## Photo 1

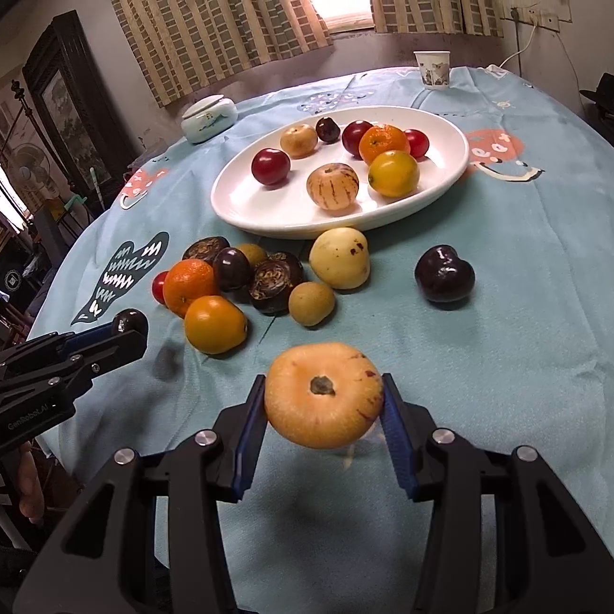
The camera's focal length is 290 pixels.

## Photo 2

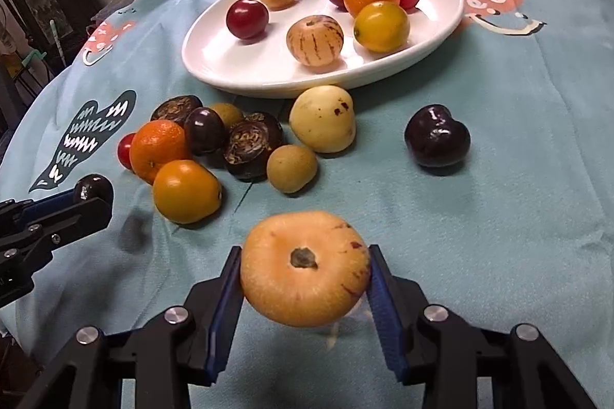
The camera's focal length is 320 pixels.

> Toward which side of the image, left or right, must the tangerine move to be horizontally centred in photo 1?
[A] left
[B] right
B
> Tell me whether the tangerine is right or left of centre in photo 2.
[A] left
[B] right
A
